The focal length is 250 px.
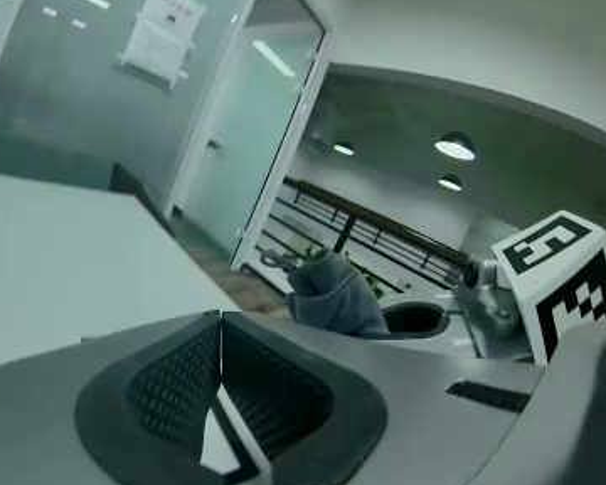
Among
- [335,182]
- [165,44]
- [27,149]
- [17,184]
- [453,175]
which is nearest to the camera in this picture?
[17,184]

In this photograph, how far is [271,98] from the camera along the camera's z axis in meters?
2.12

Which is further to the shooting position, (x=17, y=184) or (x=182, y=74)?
(x=182, y=74)

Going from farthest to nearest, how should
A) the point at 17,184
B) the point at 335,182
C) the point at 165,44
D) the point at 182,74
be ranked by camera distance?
the point at 335,182 > the point at 182,74 > the point at 165,44 > the point at 17,184

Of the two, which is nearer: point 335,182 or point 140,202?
point 140,202

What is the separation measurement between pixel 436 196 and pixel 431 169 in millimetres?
595

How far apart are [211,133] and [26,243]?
250.5 centimetres

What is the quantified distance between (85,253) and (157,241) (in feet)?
0.69

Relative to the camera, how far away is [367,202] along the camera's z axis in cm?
605.8

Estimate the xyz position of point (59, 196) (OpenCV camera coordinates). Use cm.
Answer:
(-64.6, -10.1, 47.5)

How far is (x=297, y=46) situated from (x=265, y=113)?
70.9 cm

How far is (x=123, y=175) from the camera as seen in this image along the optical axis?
2.571 feet

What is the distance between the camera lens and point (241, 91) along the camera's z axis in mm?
2222

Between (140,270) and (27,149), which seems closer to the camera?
(140,270)

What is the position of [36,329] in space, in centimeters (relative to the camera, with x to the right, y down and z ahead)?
(-30.8, 13.0, 20.2)

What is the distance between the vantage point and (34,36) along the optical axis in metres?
0.42

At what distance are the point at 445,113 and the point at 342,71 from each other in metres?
2.63

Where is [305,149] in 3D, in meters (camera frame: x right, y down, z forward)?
(0.131, -2.184, 5.884)

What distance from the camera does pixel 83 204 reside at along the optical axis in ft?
1.68

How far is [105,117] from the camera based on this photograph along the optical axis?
87.5 cm

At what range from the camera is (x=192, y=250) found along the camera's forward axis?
7.977ft

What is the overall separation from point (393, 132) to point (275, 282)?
13.426ft

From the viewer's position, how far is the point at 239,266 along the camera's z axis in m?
2.52
